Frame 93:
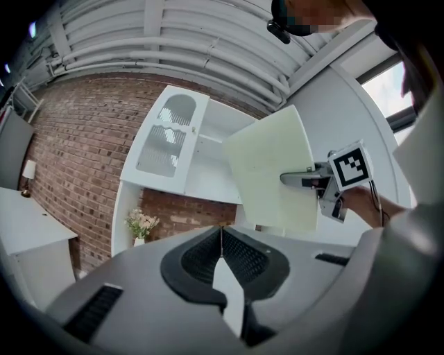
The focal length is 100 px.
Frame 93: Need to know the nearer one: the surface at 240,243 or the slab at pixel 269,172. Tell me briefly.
Going with the surface at 240,243.
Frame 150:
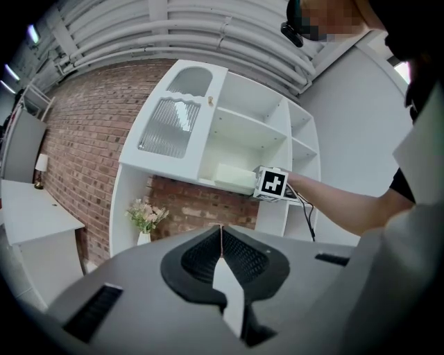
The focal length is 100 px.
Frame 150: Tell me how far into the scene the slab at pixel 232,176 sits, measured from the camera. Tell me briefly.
I'd estimate 36.3 cm.
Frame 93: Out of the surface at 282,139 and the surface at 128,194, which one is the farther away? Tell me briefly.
The surface at 128,194 lies farther out.
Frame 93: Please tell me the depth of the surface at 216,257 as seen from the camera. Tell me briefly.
I'd estimate 9.4 cm.
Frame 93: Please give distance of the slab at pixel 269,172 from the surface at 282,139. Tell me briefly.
They're about 8.9 cm apart.
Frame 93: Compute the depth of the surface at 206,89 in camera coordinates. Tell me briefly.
It's about 105.5 cm away.
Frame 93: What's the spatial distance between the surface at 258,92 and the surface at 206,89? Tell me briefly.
Close to 63.2 cm.
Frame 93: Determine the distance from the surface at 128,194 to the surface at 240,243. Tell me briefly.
60.1 cm
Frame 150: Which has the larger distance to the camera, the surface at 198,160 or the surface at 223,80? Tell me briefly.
It's the surface at 223,80.
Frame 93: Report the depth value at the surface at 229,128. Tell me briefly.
Close to 88.4 cm.
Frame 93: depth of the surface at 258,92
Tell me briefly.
About 103.0 cm from the camera.
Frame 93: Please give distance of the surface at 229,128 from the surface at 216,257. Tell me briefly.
approx 94.4 cm
